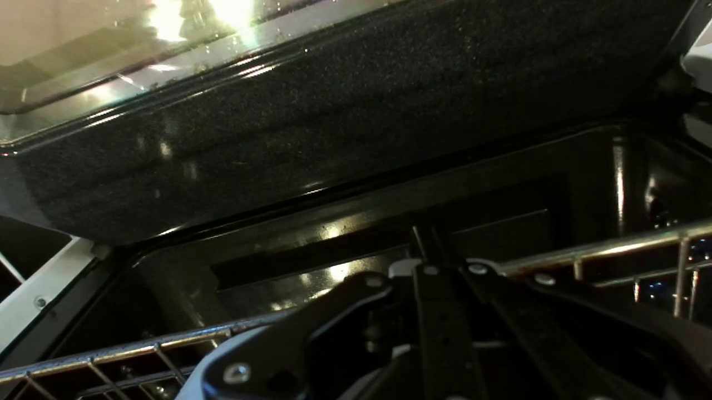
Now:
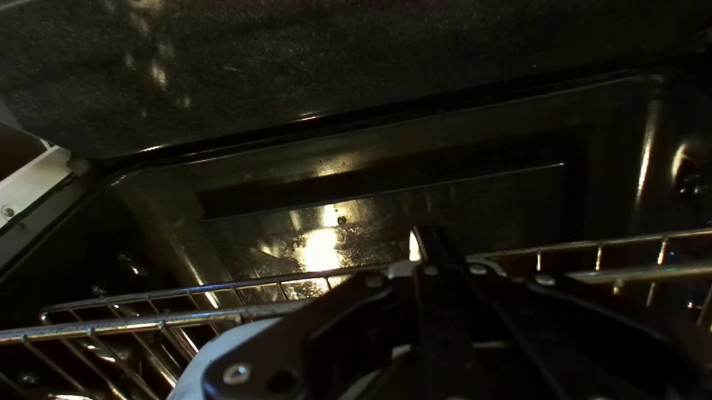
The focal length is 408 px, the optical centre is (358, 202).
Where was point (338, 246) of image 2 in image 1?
hidden
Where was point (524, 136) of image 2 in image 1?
[506, 188]
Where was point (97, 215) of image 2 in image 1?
[121, 297]
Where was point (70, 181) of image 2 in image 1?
[95, 266]
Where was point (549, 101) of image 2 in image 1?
[524, 156]
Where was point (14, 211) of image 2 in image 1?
[46, 301]
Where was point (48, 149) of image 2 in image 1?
[72, 239]
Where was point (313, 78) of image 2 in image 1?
[310, 162]
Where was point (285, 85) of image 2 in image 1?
[286, 170]
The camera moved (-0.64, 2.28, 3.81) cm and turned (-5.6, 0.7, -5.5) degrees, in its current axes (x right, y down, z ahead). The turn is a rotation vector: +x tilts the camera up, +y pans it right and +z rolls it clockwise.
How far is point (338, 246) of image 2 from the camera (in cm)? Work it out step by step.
In image 1: hidden, so can't triangulate
Depth ≈ 50.8 cm
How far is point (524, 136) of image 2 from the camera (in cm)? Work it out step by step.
In image 1: (506, 188)
Lens distortion: small
With the camera's turn undone = (506, 188) rotated by (5.6, -0.7, 5.5) degrees = (504, 162)
Parallax in y = 162 - 136 = 26 px
Pixels from centre = 162 - 202 = -40 px
Depth = (focal length · move down - pixels from centre · move ahead) / parallax = (408 · 2.28 - (-40) · 3.81) / 26 = (930.24 - (-152.4)) / 26 = 1082.64 / 26 = 41.6 cm
